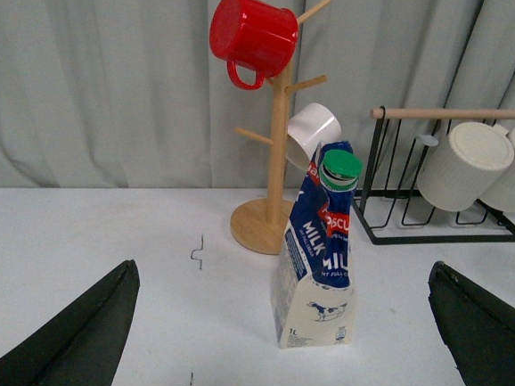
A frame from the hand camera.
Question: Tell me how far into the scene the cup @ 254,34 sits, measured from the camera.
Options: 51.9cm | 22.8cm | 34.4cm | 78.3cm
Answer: 34.4cm

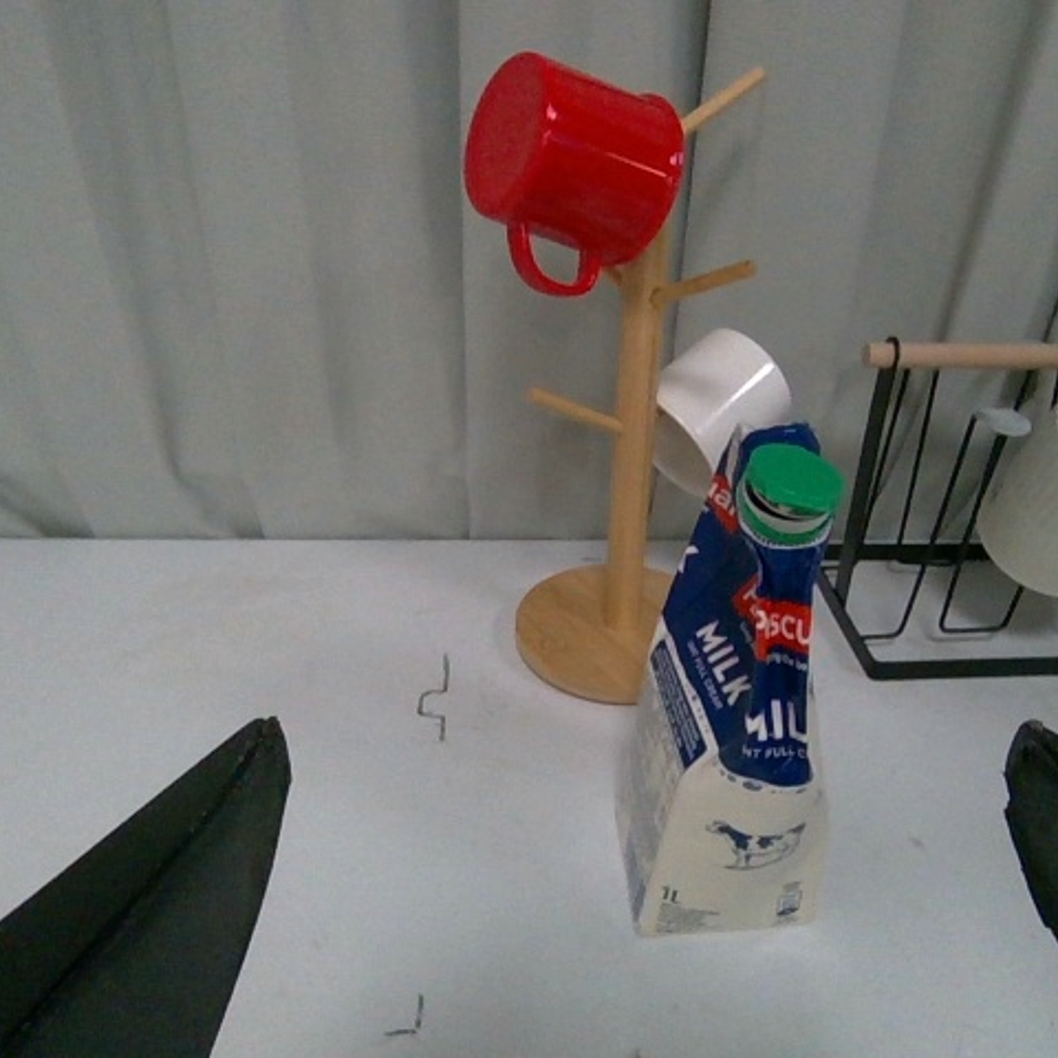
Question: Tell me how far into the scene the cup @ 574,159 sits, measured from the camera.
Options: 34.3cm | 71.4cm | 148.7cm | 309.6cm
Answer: 34.3cm

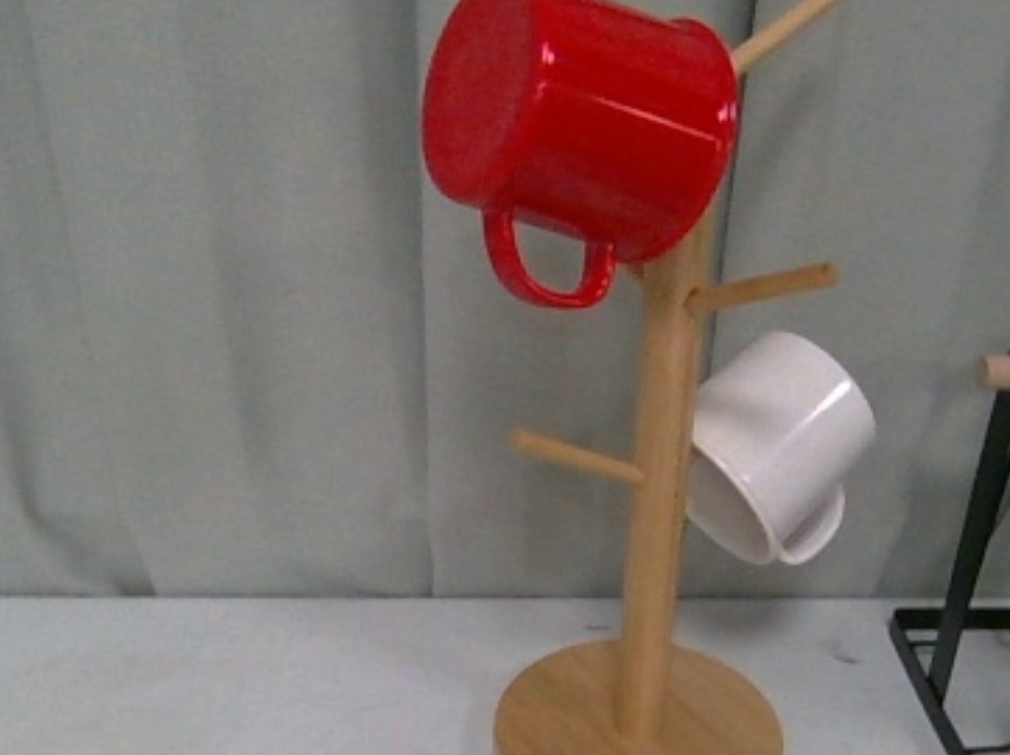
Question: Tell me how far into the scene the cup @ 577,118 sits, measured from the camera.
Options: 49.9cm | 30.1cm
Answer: 30.1cm

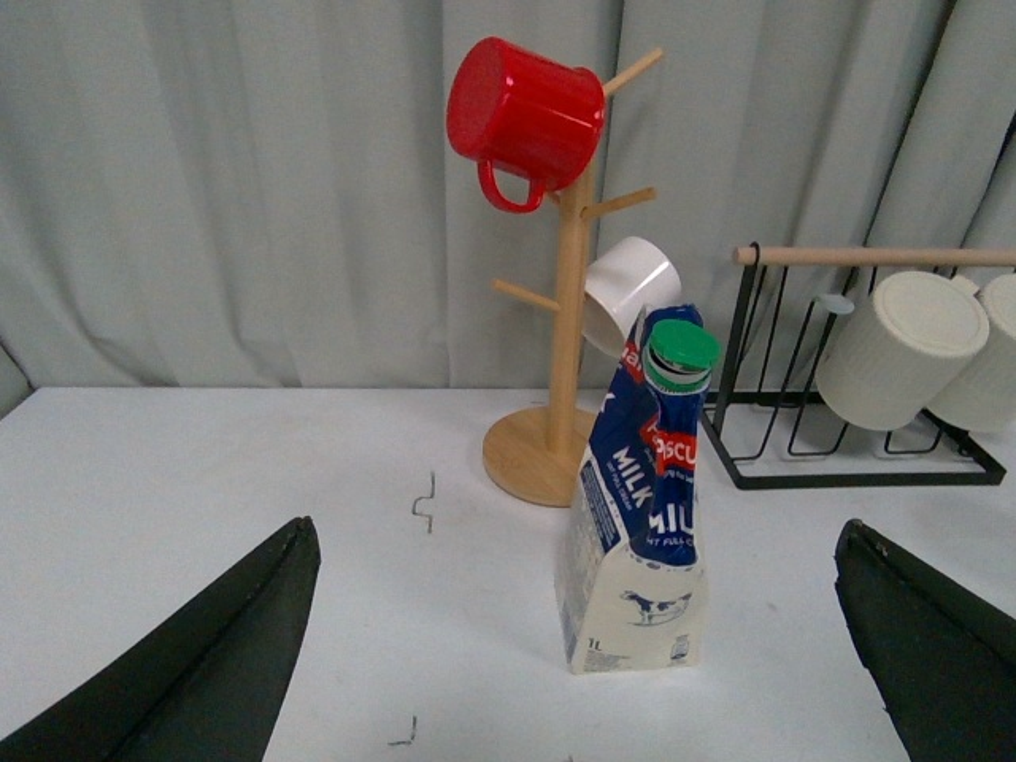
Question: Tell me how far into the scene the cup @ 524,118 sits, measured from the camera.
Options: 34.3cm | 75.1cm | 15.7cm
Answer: 34.3cm

